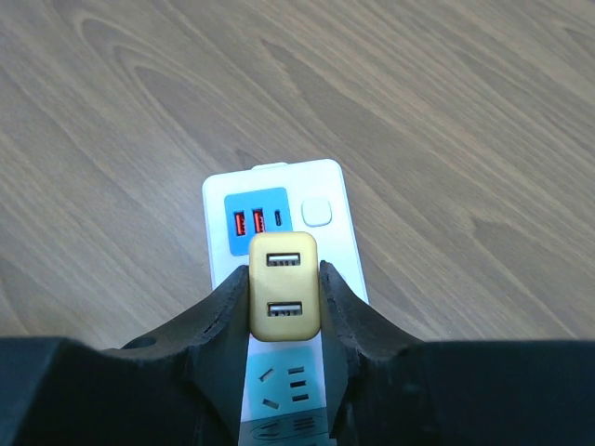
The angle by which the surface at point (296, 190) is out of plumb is 90°.
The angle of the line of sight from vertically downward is 15°.
